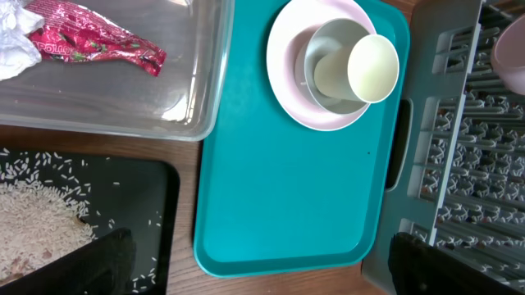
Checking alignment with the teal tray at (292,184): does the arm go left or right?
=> Looks like right.
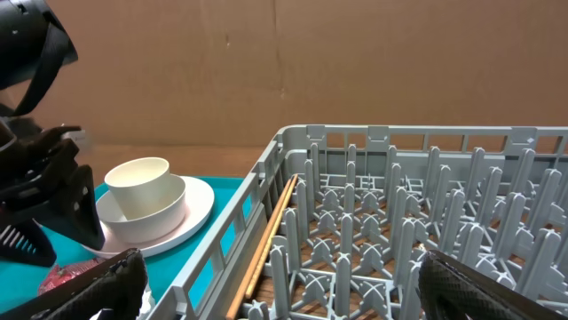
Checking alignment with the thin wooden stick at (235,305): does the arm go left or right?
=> Looks like left.
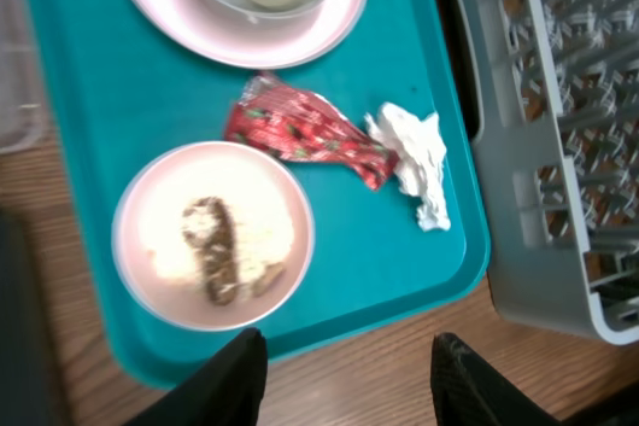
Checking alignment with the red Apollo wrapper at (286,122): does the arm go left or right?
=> Looks like left.
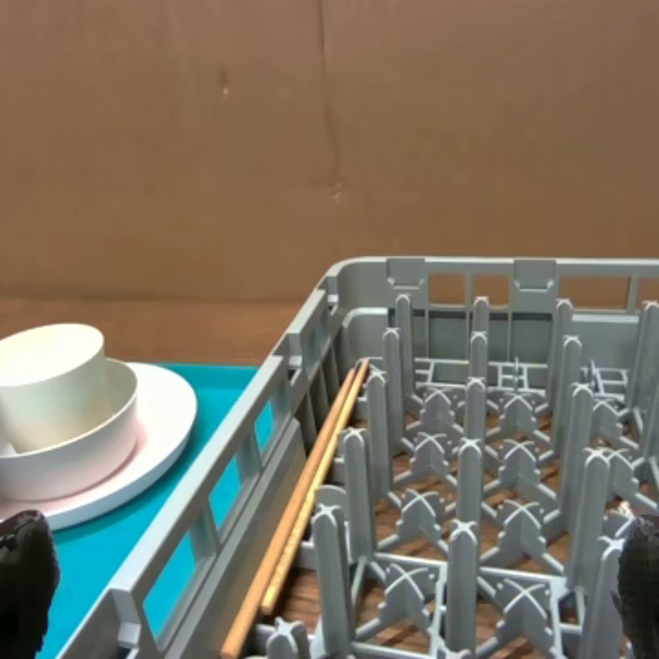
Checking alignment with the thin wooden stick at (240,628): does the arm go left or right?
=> Looks like left.
